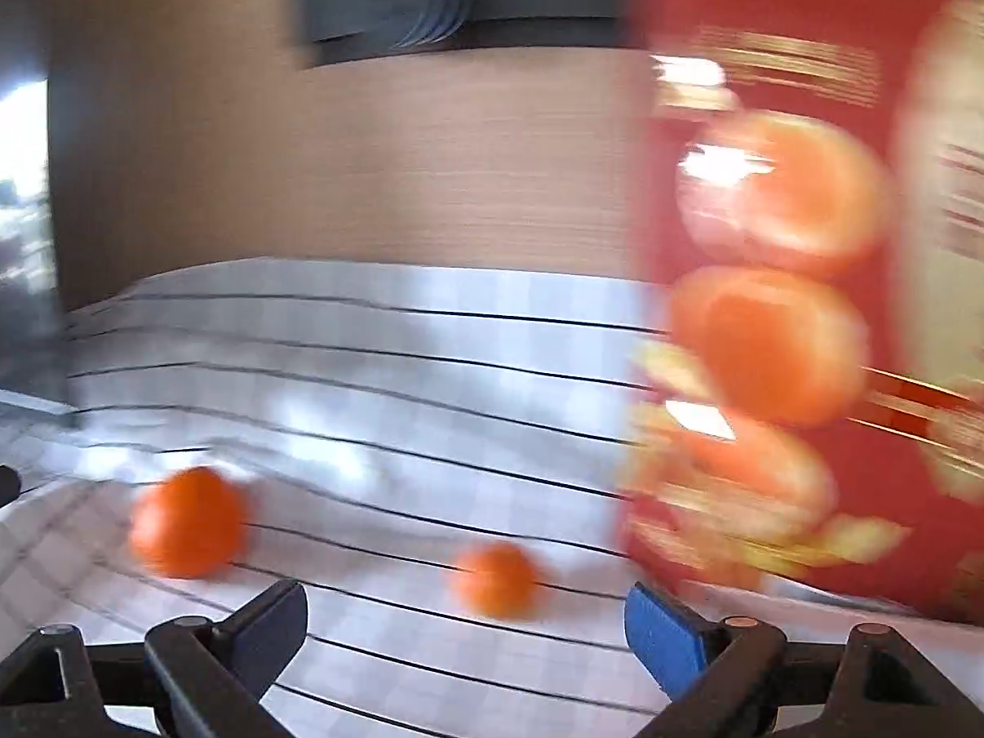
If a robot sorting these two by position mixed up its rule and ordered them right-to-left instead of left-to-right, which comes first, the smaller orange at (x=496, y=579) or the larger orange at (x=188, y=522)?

the smaller orange

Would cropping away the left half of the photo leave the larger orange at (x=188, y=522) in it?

no

